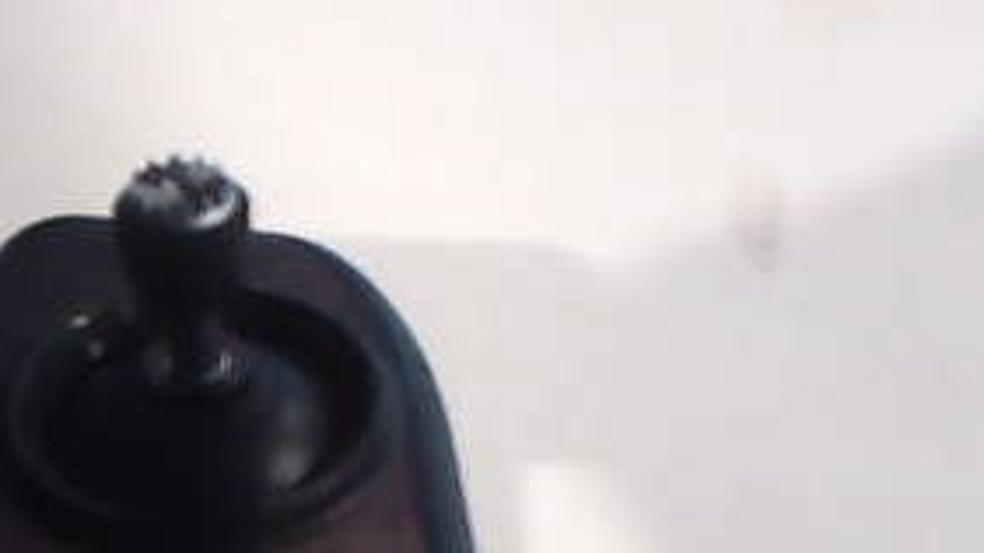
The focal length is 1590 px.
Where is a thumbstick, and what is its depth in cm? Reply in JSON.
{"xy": [183, 215], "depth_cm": 10.6}
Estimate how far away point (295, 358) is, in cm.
12.2
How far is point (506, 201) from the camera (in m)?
0.204
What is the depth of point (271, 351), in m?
0.121
